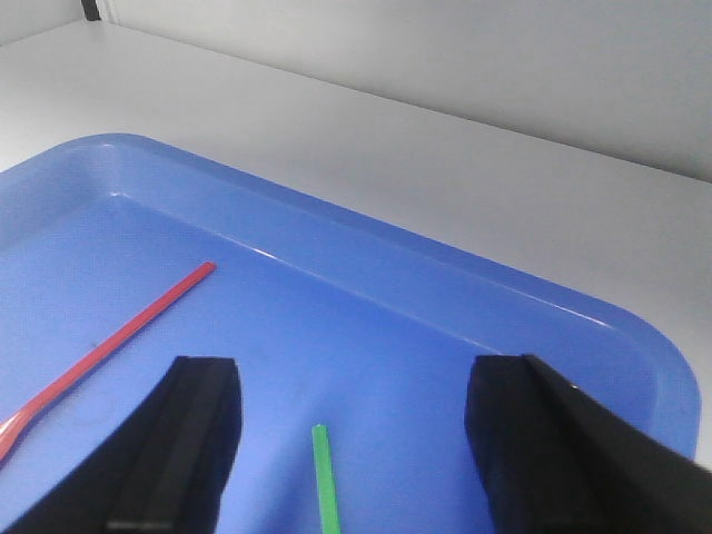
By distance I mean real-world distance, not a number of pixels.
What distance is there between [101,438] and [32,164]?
0.166m

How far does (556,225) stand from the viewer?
31.3 cm

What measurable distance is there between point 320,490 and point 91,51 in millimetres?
472

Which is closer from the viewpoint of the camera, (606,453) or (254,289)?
(606,453)

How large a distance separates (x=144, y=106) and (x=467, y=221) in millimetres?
268

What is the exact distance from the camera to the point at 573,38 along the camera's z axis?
35.2cm

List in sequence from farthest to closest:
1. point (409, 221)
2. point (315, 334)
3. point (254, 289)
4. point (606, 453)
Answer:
point (409, 221) → point (254, 289) → point (315, 334) → point (606, 453)

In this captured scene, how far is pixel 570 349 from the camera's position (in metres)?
0.222

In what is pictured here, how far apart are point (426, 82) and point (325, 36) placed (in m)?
0.094

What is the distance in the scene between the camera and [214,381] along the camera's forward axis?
111 millimetres

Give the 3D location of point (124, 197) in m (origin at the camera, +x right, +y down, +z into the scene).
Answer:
(-0.131, -0.029, 0.320)

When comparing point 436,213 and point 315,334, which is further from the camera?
point 436,213

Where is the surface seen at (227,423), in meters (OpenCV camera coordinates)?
(-0.024, 0.034, 0.107)

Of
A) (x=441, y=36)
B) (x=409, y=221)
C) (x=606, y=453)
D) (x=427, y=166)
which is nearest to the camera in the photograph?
(x=606, y=453)

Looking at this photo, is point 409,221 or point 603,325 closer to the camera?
point 603,325

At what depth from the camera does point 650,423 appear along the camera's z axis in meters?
0.183

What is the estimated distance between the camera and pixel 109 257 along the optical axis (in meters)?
0.284

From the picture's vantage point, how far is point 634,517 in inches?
2.75

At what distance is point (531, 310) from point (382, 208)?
122 millimetres

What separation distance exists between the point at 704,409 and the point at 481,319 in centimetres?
9.3

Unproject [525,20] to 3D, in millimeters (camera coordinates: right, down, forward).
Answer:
(112, -147, 362)

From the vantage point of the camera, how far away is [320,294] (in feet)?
0.867

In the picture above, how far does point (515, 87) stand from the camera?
0.388m
